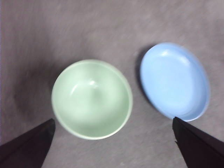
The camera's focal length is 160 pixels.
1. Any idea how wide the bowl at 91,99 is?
14.3 cm, roughly.
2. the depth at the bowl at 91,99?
It's 32.7 cm away.
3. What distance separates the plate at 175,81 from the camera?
Its depth is about 41.0 cm.
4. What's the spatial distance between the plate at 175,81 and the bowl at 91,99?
They're about 22.2 cm apart.
